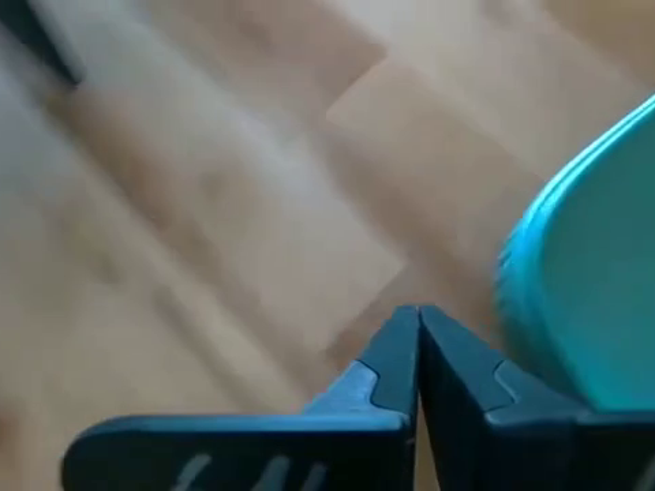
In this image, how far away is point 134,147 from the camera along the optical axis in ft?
0.470

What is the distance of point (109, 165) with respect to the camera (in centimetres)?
14.3

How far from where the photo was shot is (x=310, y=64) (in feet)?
0.468

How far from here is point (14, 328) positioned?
134mm

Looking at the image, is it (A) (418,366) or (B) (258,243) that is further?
(B) (258,243)

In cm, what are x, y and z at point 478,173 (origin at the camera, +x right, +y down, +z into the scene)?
(4.5, -2.1, 12.7)

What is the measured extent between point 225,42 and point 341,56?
3.9 centimetres

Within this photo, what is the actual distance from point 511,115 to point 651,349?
0.252ft

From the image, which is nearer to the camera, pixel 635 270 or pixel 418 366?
pixel 418 366

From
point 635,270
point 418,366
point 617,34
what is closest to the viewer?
point 418,366

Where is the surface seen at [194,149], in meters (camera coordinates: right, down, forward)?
(-0.040, -0.030, 0.141)

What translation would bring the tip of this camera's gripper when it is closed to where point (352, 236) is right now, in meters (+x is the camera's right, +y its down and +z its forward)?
(-0.015, -0.021, 0.020)

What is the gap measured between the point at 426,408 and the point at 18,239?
12.8cm

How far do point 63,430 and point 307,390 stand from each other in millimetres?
66

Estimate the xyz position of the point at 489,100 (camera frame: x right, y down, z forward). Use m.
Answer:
(0.050, -0.045, 0.132)

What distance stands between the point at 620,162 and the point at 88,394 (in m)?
0.160

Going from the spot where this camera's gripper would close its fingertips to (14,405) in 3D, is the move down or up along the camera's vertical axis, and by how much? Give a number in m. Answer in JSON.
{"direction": "down", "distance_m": 0.025}

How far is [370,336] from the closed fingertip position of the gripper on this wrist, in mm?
18

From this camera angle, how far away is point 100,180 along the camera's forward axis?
0.142 meters

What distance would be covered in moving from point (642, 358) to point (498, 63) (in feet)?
0.314

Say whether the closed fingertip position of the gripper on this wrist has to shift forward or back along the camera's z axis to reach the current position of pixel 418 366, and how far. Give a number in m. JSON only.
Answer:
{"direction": "back", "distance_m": 0.032}

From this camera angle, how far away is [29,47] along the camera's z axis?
5.09 inches

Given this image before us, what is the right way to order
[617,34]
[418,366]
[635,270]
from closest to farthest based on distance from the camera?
[418,366] → [635,270] → [617,34]

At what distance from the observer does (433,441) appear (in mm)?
85

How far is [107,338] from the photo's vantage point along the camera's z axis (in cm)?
13.0

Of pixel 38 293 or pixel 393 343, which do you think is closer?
pixel 393 343

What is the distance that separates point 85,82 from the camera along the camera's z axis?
151 mm
